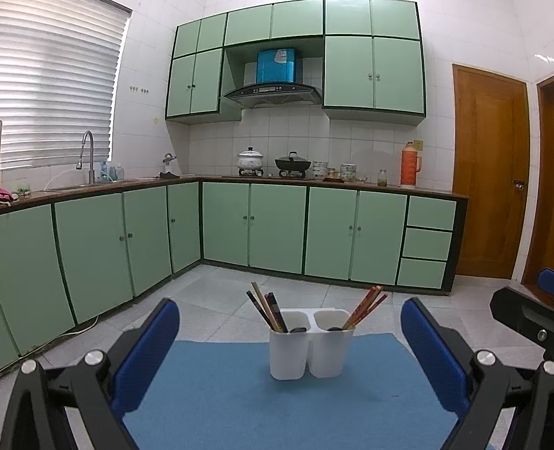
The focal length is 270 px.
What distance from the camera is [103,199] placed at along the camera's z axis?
133.9cm

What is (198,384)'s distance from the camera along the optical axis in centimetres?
43.7

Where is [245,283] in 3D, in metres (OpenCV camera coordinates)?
(-0.248, 0.454, 2.092)

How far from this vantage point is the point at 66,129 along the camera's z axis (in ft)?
4.652

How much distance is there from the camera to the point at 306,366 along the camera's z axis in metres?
0.495

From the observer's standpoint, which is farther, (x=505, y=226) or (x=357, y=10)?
(x=505, y=226)

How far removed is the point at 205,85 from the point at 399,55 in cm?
170.0

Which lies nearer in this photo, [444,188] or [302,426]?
[302,426]

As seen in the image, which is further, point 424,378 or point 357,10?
point 357,10

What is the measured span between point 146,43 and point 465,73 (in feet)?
9.969

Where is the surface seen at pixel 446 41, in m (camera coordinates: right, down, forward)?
(1.619, -1.806, 1.806)

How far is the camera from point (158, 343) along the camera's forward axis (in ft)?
0.314

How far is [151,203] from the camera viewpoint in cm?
174.5

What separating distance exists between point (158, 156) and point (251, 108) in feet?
3.454

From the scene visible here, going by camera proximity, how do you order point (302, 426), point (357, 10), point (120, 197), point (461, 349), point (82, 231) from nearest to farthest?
point (461, 349), point (302, 426), point (82, 231), point (120, 197), point (357, 10)

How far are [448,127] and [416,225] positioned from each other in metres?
1.085

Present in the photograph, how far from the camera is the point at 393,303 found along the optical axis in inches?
68.98

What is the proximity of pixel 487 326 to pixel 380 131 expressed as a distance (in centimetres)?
185.6

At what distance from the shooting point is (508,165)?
1.855 metres

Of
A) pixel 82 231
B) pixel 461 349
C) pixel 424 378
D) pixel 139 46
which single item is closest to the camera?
pixel 461 349

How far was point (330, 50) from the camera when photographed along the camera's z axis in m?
1.808

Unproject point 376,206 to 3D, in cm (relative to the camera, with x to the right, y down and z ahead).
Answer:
(71.4, -13.6, 185.5)

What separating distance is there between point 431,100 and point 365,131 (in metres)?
0.726
